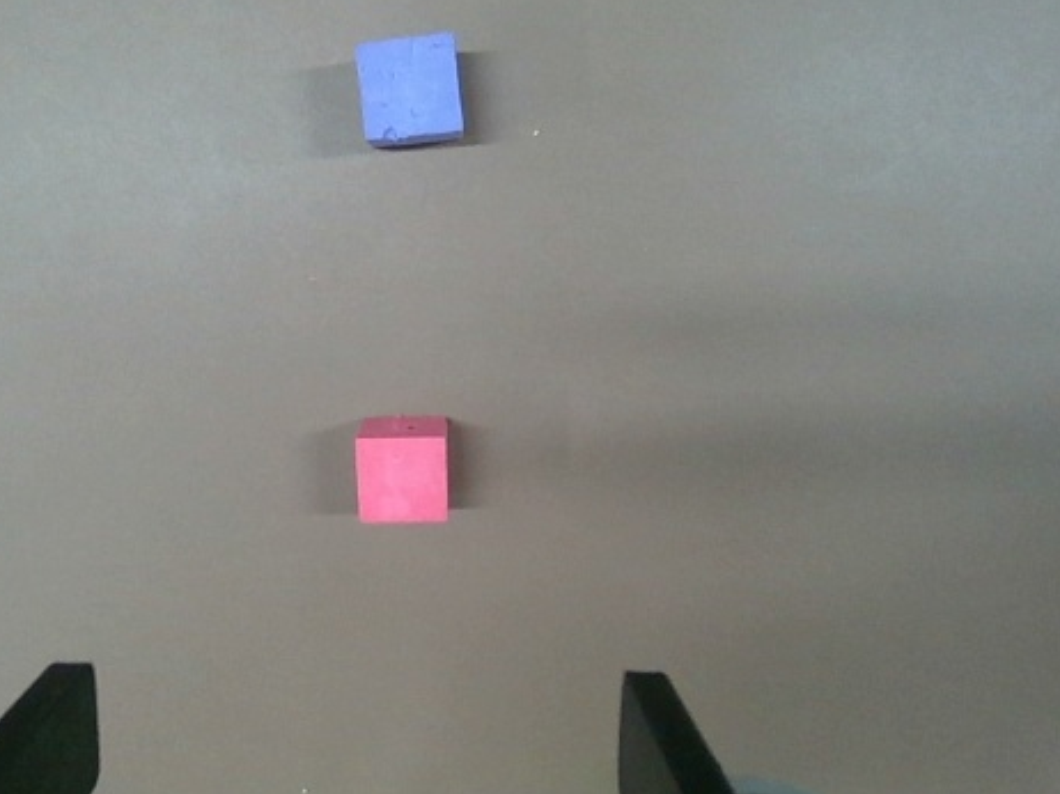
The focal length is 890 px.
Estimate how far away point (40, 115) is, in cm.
61.4
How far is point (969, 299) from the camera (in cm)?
61.5
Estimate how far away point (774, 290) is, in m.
0.62
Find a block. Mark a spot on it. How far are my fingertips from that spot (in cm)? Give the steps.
Where the fingertips would meet: pixel (359, 722), depth ≈ 16.4 cm
Block: pixel (411, 72), depth ≈ 54.4 cm
Forward = object depth - fingertip depth = 54.4 - 16.4 = 38.0 cm
Right of the fingertips ≈ 0.8 cm
Down from the fingertips ≈ -25.5 cm
Total distance = √(forward² + right² + down²) = √(38.0² + 0.8² + (-25.5)²) = 45.8 cm
